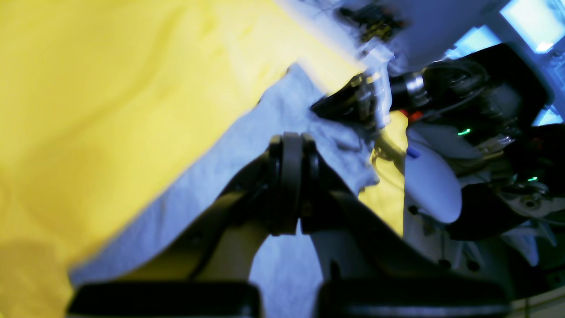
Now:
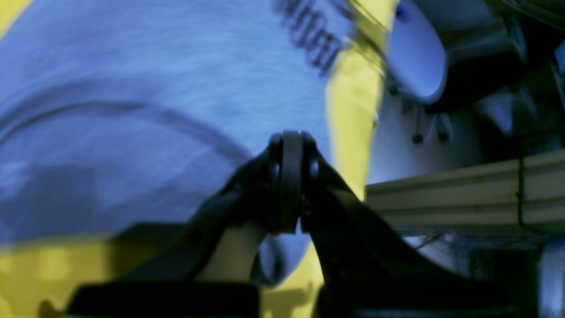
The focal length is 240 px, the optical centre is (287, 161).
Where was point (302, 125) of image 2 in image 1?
hidden
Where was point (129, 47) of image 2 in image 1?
hidden
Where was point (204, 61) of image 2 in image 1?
hidden
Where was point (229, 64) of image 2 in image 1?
hidden
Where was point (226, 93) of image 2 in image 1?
hidden
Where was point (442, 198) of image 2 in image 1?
out of view
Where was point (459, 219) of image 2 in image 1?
out of view
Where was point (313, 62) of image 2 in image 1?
hidden
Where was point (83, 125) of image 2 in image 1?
hidden
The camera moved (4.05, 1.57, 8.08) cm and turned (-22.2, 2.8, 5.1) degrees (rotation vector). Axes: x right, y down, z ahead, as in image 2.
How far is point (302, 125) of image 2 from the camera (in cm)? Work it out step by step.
Match in image 1: hidden, so can't triangulate
Depth ≈ 22.3 cm
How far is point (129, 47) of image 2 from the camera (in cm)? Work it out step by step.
Match in image 1: hidden, so can't triangulate
Depth ≈ 14.6 cm
